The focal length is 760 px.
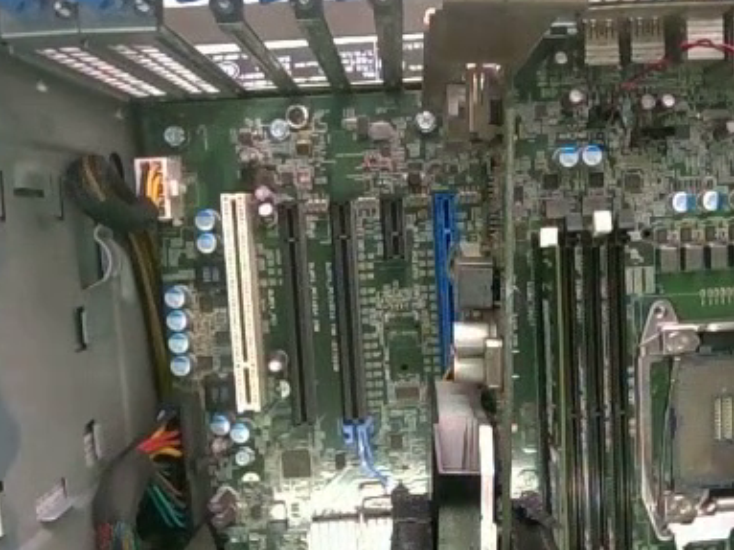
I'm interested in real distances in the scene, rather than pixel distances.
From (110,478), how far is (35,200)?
0.094 m

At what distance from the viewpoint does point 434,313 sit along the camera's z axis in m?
0.307

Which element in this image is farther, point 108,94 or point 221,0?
point 108,94

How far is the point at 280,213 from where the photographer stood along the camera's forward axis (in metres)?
0.303

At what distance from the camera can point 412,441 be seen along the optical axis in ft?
1.020

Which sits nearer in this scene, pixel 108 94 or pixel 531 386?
pixel 108 94

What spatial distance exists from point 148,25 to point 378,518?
21.0cm

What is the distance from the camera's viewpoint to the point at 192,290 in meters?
0.309

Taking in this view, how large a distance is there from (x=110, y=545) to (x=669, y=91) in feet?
0.868

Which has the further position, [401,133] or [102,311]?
[401,133]

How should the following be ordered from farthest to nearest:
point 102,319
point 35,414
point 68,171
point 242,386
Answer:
point 242,386 > point 102,319 > point 68,171 > point 35,414

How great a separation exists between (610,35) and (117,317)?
21.2cm

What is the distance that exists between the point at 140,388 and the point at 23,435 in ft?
0.275

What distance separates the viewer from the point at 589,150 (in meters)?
0.292

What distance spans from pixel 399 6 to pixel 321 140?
0.112 meters

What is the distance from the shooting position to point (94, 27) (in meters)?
0.198

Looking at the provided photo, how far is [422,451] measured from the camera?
1.022 feet

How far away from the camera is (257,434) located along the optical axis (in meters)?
0.313

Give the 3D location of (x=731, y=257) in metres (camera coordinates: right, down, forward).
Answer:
(0.149, -0.007, 0.296)

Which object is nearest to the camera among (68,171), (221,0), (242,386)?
(221,0)

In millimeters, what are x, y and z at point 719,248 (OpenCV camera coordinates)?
(143, -11, 295)

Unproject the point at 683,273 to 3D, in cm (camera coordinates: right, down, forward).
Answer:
(13.0, -0.1, 30.1)

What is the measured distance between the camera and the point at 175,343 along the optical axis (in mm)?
305
